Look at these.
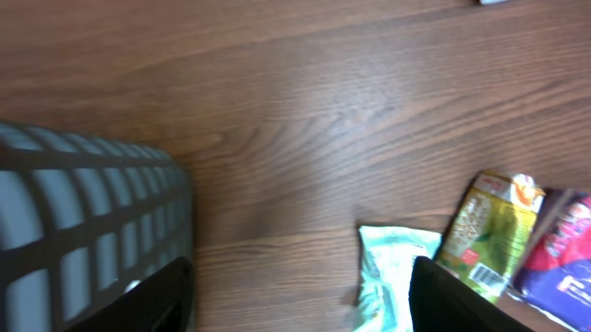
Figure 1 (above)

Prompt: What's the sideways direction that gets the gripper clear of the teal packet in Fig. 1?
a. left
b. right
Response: a

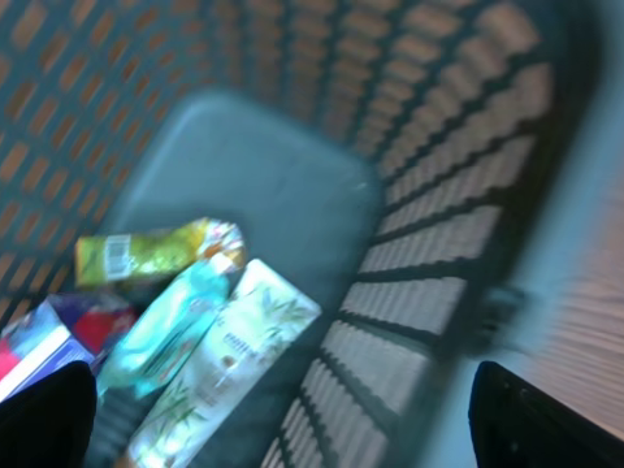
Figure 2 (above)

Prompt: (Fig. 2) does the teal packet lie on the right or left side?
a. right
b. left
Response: b

